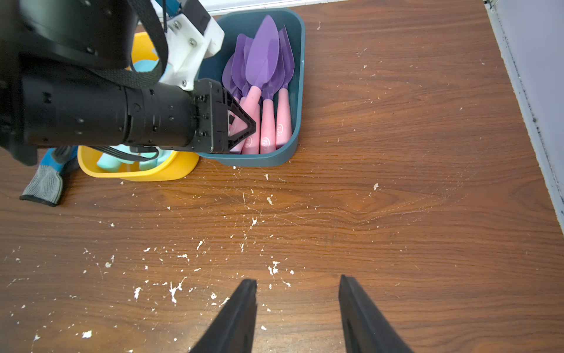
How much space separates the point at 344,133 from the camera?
1.083 feet

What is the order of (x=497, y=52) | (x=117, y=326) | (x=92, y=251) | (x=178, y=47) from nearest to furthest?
(x=178, y=47)
(x=117, y=326)
(x=92, y=251)
(x=497, y=52)

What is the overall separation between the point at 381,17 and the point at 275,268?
479mm

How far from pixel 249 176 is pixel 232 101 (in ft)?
0.404

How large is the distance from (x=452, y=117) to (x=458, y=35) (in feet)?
0.547

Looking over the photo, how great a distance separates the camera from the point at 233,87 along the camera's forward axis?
347mm

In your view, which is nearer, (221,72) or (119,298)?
(119,298)

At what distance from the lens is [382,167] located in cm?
30.8

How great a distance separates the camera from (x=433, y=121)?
32.0cm

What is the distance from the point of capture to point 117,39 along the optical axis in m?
0.131

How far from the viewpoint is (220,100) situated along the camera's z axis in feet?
0.698

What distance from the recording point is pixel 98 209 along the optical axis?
1.117 feet

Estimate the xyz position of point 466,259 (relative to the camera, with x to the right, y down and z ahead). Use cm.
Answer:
(23.1, 10.0, 26.1)

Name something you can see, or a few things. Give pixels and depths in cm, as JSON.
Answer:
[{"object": "bare wooden table", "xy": [397, 214], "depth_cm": 28.6}]

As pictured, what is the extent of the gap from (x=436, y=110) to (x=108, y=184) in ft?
1.896

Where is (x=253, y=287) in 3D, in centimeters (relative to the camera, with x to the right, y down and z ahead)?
(-1.7, 4.7, 9.1)

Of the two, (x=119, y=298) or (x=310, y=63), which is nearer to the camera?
(x=119, y=298)

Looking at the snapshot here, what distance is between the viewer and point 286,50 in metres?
0.341
